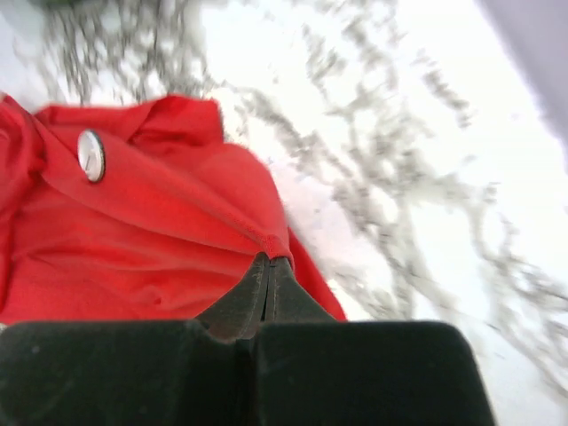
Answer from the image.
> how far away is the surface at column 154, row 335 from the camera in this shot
33 millimeters.
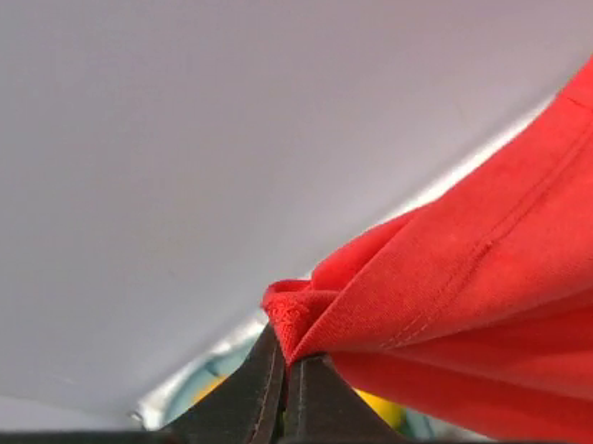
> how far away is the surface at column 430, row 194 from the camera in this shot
585 millimeters.
